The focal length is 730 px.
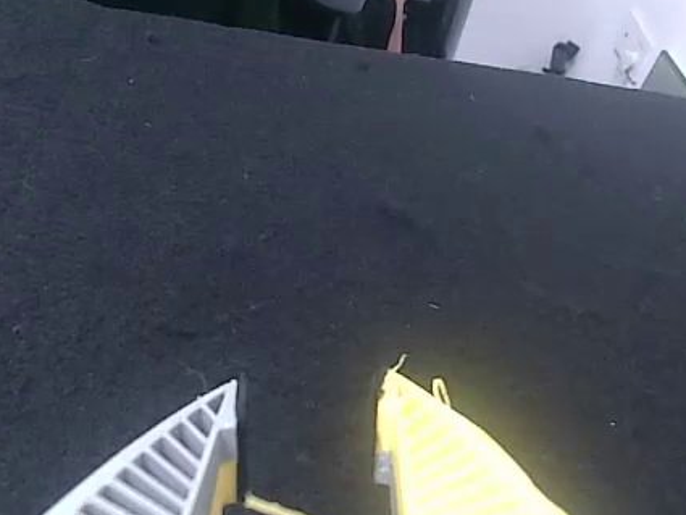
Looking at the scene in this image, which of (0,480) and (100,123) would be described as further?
(100,123)

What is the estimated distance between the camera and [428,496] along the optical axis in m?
0.103

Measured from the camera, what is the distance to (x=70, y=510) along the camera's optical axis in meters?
0.087

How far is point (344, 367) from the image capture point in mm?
255

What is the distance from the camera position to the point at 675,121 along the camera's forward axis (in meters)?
0.427

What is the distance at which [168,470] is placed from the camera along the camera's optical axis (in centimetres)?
9.8

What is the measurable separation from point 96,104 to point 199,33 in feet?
0.285

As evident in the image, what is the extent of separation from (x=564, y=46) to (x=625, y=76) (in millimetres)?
244

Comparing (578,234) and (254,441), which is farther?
(578,234)

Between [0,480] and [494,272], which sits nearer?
[0,480]

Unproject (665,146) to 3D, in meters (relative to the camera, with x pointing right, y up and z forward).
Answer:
(0.174, 0.060, 0.405)

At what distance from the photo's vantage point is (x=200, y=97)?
358 mm

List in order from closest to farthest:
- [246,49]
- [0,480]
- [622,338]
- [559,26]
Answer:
[0,480] < [622,338] < [246,49] < [559,26]

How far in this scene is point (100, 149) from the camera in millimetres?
318

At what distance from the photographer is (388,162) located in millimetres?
348

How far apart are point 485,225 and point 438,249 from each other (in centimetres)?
3.1

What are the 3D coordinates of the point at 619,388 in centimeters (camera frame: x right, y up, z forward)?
(10.2, -4.8, 27.2)

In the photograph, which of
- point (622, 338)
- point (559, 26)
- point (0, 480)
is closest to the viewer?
point (0, 480)

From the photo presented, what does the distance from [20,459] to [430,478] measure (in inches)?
5.93

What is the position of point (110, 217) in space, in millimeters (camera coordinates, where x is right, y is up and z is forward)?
(-92, 16, 288)

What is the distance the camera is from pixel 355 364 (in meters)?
0.257

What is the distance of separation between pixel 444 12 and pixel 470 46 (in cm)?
11.9

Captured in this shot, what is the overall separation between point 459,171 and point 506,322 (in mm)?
94
